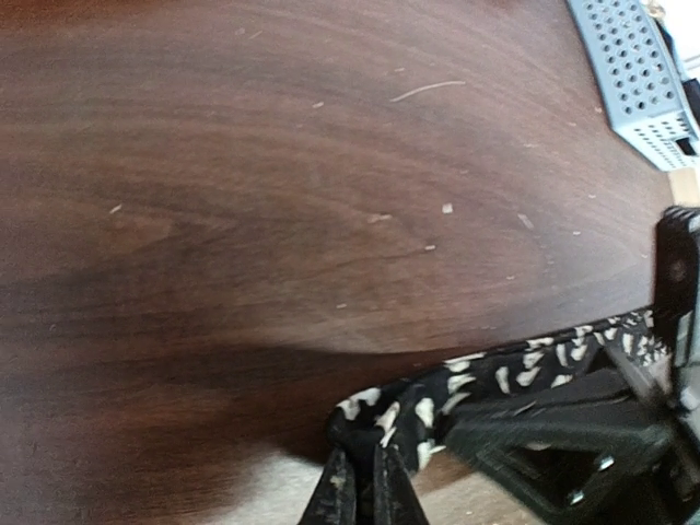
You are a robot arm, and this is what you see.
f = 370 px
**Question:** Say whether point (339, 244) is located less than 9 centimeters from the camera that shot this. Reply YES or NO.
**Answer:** NO.

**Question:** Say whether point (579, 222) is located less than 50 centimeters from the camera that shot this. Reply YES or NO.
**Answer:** YES.

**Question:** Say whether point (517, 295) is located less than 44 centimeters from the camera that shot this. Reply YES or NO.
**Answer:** YES.

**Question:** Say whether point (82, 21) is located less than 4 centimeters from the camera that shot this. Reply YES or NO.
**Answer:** NO.

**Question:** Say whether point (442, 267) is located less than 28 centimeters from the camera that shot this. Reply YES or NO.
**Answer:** YES.

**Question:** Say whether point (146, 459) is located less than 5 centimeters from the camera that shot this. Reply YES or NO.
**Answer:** NO.

